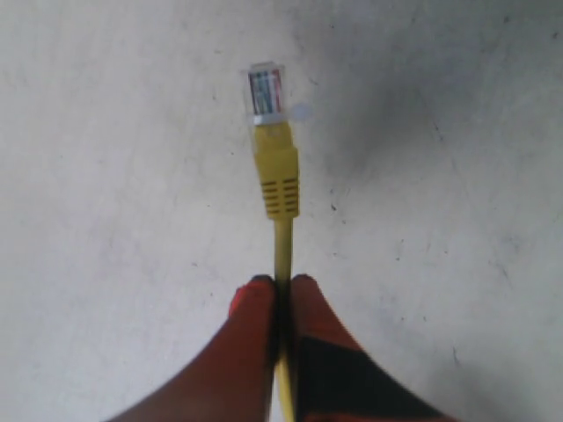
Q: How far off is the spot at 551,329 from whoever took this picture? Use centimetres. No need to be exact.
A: 17 centimetres
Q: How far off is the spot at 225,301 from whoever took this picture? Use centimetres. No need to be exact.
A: 17 centimetres
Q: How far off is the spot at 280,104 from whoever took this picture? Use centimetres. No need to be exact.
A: 10 centimetres
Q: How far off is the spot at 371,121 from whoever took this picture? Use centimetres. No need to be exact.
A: 16 centimetres
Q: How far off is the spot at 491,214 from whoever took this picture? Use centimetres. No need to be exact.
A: 16 centimetres
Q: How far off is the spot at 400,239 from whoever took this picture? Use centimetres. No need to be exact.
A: 17 centimetres
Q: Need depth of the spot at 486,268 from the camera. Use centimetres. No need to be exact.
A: 17 centimetres
